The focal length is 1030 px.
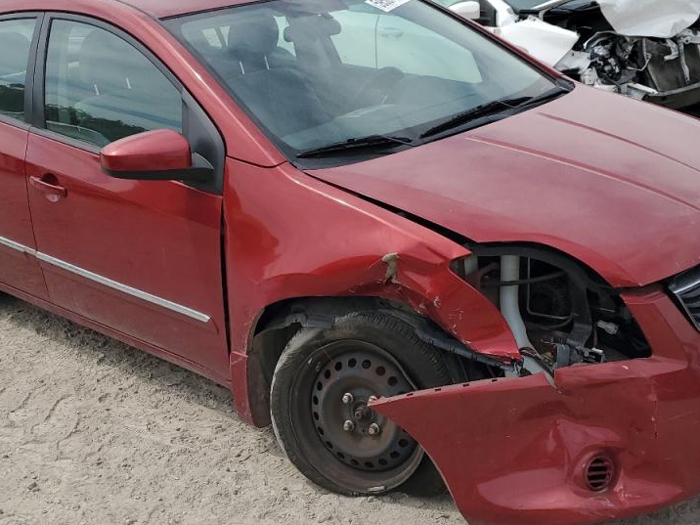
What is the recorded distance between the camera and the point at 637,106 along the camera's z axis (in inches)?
161

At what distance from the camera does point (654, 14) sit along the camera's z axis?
743cm

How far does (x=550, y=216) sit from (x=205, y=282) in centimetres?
127

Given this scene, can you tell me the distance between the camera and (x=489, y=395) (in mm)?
2923

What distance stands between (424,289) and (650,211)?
716 mm

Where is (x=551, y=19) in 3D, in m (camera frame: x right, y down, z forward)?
(1.57, -1.89, 7.93)

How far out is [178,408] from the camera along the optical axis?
13.9 feet

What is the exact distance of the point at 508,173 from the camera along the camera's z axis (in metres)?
3.24

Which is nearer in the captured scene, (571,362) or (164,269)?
(571,362)

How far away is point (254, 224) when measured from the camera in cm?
339

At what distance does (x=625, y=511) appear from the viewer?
287cm

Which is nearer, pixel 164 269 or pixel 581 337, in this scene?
pixel 581 337

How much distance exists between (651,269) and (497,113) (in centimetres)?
117

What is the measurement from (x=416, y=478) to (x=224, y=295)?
0.90 m

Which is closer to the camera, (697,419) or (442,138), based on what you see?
(697,419)

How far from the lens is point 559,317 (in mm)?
3163

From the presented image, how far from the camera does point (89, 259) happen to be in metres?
4.08

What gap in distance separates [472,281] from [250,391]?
0.95 metres

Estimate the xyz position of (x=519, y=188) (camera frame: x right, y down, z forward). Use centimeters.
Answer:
(52, -23, 315)

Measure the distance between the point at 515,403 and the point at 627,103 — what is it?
5.67 ft

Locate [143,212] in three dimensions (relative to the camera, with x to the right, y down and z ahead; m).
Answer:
(-0.75, -0.18, 3.75)
